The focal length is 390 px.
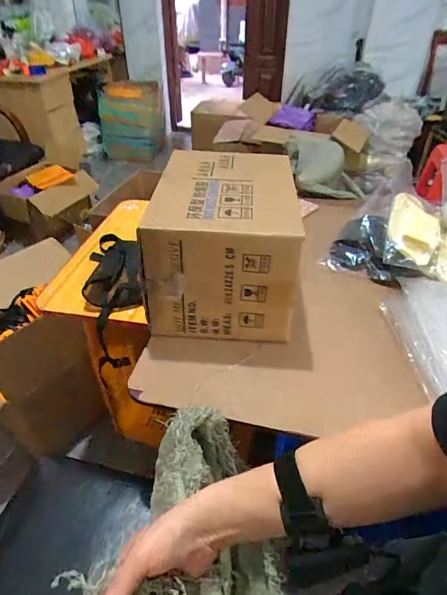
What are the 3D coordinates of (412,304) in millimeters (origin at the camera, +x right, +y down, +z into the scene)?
(416, 16, 865)

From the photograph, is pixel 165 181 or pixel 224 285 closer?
pixel 224 285

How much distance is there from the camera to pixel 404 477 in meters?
0.301

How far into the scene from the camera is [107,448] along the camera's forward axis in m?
1.272

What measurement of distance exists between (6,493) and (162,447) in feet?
3.304

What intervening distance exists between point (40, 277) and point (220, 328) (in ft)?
4.372

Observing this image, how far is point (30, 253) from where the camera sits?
5.750 ft

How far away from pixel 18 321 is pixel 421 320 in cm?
125.4

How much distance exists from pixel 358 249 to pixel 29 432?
110.4cm

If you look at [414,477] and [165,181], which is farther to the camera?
[165,181]

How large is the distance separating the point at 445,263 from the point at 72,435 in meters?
1.160

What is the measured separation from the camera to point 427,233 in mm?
923

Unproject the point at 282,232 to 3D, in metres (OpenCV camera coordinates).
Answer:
(0.256, -0.282, 1.695)

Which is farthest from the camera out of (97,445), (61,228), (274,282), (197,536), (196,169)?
(61,228)

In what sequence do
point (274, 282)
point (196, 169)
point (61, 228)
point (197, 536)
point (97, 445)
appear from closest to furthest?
point (197, 536), point (274, 282), point (196, 169), point (97, 445), point (61, 228)

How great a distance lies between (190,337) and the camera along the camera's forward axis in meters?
0.801

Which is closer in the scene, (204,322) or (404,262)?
(204,322)

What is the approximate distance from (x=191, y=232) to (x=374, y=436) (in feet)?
1.455

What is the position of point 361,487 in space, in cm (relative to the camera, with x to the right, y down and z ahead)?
(11.0, 15.1, 31.1)

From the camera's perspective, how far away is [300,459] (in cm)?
33.7

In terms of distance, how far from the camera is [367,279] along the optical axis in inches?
38.27

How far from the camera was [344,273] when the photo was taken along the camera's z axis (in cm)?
99.5

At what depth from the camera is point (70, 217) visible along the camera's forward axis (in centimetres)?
268.2
